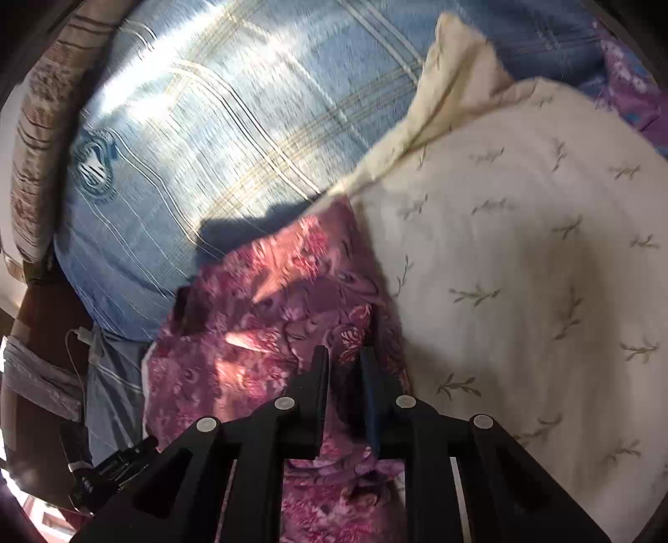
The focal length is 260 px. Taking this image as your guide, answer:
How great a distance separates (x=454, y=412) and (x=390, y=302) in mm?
73

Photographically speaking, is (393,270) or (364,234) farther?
(364,234)

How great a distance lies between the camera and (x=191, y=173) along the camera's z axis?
24.4 centimetres

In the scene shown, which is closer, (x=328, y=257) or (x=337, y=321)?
(x=337, y=321)

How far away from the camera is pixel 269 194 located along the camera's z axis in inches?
9.83

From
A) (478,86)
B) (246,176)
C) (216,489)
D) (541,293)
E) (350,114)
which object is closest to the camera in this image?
(216,489)

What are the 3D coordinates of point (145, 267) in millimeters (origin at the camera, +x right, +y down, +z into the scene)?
(-323, -31, 344)

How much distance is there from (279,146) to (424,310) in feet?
0.645

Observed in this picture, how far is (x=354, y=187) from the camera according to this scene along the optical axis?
0.212m

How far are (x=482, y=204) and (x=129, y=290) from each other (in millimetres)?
564

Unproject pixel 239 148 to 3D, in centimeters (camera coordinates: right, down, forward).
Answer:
(-10.0, -13.9, 22.1)

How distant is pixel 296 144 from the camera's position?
0.212 metres

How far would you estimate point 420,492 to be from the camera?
0.142 ft

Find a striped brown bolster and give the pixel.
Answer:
(35, 138)

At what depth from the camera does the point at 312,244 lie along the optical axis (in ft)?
0.627

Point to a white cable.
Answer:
(83, 336)

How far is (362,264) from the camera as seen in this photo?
165mm

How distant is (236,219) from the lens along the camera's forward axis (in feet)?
0.898

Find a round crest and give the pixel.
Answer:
(94,165)

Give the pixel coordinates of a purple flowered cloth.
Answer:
[634, 92]
